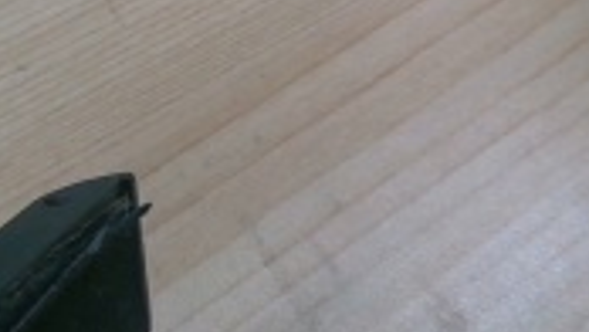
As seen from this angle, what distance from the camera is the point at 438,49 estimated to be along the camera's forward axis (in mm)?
153

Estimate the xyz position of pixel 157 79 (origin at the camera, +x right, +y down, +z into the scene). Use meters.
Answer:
(-0.029, -0.019, 0.162)

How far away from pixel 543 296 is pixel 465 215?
0.81 inches

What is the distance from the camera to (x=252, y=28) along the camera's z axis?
0.164 meters

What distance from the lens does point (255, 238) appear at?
141mm

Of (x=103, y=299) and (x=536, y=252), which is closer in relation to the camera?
(x=103, y=299)

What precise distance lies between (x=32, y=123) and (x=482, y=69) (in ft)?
0.314

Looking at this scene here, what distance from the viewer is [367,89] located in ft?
0.498

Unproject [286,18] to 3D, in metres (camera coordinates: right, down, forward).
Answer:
(-0.001, -0.033, 0.164)

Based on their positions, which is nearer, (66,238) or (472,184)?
(66,238)

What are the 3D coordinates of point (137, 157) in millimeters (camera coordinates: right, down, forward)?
(-31, -2, 154)

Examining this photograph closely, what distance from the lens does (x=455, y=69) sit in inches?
5.92

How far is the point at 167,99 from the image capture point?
15.9 cm

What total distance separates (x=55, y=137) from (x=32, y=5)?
0.123ft

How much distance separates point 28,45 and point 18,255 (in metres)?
0.108

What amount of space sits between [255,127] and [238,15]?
2.9 cm

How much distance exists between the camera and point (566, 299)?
125mm

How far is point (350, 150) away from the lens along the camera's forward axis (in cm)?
14.6

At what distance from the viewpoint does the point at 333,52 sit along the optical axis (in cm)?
15.7

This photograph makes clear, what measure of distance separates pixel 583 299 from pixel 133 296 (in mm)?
78

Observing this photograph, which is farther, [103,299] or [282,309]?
[282,309]
